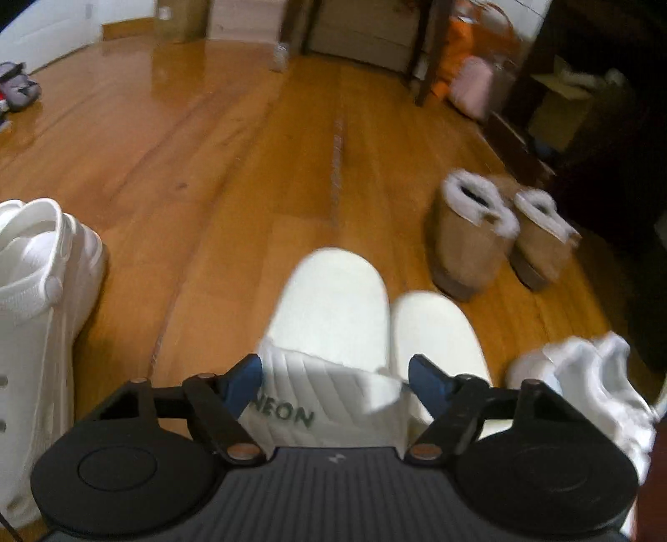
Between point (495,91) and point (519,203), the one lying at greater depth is point (495,91).
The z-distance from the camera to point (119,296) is 8.5 inches.
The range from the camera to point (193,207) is 11.7 inches.
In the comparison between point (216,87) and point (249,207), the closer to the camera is point (249,207).
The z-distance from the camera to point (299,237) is 12.1 inches.
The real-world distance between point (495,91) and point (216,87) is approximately 30.4 inches.
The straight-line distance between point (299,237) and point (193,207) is 4.8 inches.
